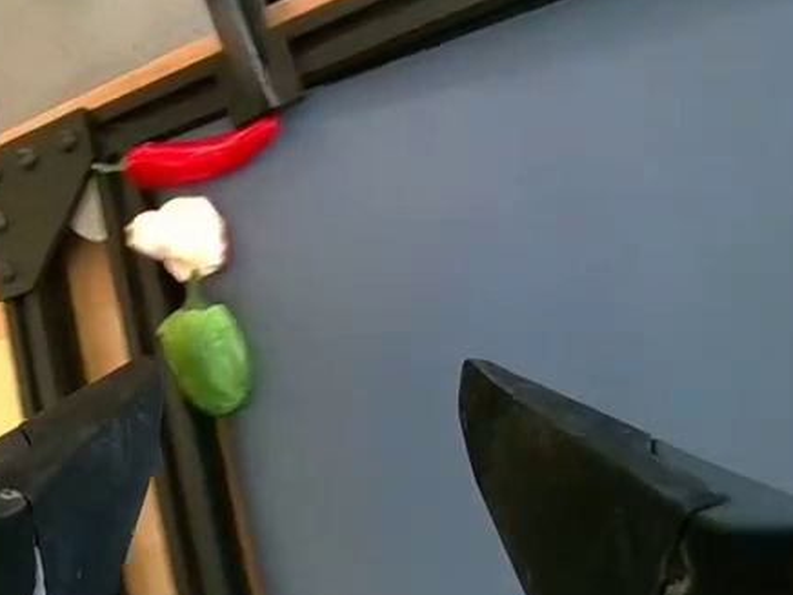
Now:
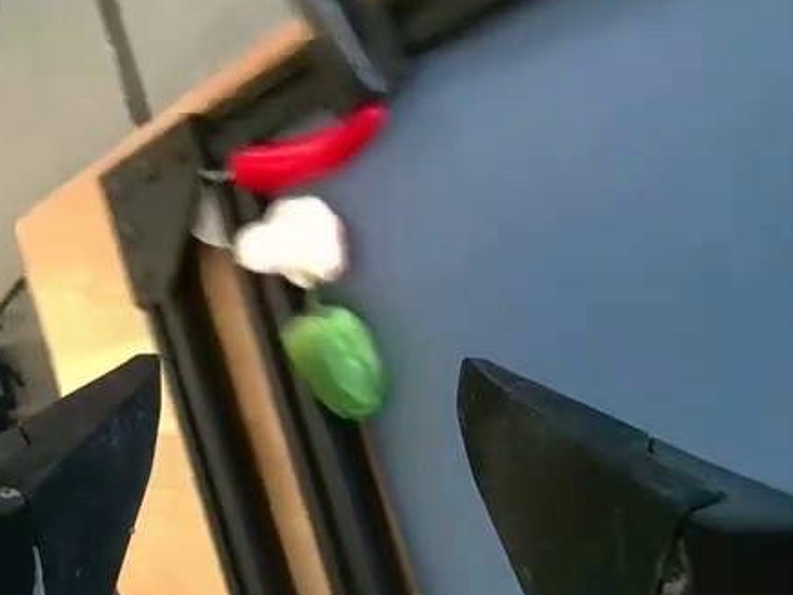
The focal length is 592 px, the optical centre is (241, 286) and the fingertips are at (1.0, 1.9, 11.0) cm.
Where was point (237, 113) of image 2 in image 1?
[128, 115]
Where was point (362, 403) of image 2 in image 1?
[232, 397]
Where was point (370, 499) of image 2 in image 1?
[221, 500]
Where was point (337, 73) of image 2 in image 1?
[241, 84]
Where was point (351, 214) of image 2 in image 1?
[237, 218]
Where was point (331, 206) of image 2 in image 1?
[218, 208]
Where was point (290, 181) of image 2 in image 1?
[183, 179]
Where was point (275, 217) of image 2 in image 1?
[165, 210]
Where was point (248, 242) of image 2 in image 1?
[142, 224]
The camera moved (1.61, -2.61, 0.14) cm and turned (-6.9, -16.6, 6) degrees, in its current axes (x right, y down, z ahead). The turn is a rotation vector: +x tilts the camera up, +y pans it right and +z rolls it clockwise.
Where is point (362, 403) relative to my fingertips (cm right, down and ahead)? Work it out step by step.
In image 1: (232, 397)
Lens distortion: small
Without the rotation = (232, 397) rotated by (6.9, 16.6, -6) degrees = (415, 318)
Disparity in y = 318 - 403 = -85 px
Pixels from centre = 318 - 286 = 32 px
Depth = (focal length × move down - pixels from centre × move ahead) / disparity = (592 × (-2.61) - 32 × 0.14) / (-85) = (-1545.12 - 4.48) / (-85) = -1549.6 / (-85) = 18.2 cm
Right of the camera = (x - centre x) × depth / focal length = (362 - 241) × 18.2 / 592 = 3.7 cm
Down from the camera = (y - centre y) × depth / focal length = (403 - 286) × 18.2 / 592 = 3.6 cm
From the fingertips = (right, down, depth) - fingertips = (3.7, 3.6, 18.2) - (1.0, 1.9, 11.0) = (2.7, 1.7, 7.2) cm
Between the fingers? no
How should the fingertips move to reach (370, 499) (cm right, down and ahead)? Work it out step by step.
In image 1: (221, 500)
Lens distortion: small
Without the rotation = (221, 500) rotated by (6.9, 16.6, -6) degrees = (413, 420)
Disparity in y = 420 - 499 = -79 px
Pixels from centre = 420 - 286 = 134 px
Depth = (focal length × move down - pixels from centre × move ahead) / disparity = (592 × (-2.61) - 134 × 0.14) / (-79) = (-1545.12 - 18.76) / (-79) = -1563.88 / (-79) = 19.8 cm
Right of the camera = (x - centre x) × depth / focal length = (370 - 241) × 19.8 / 592 = 4.3 cm
Down from the camera = (y - centre y) × depth / focal length = (499 - 286) × 19.8 / 592 = 7.1 cm
From the fingertips = (right, down, depth) - fingertips = (4.3, 7.1, 19.8) - (1.0, 1.9, 11.0) = (3.3, 5.2, 8.8) cm
Between the fingers? no
